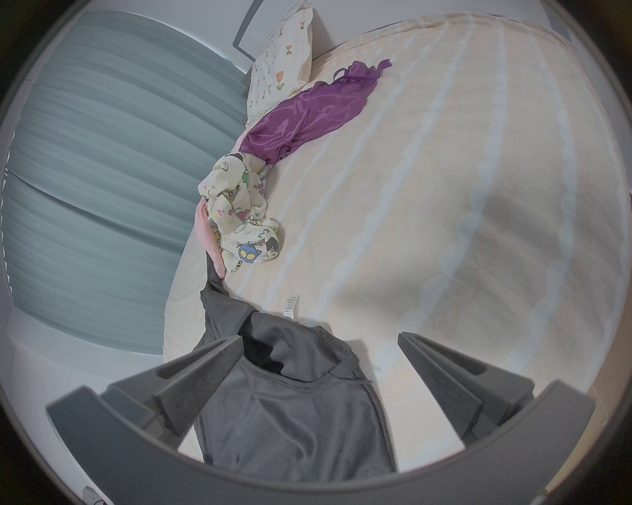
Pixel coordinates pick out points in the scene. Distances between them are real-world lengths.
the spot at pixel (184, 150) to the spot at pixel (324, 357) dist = 160 centimetres
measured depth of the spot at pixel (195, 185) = 117 centimetres
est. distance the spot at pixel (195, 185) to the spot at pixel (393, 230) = 157 centimetres
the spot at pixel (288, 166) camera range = 32 centimetres
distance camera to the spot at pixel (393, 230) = 14 centimetres
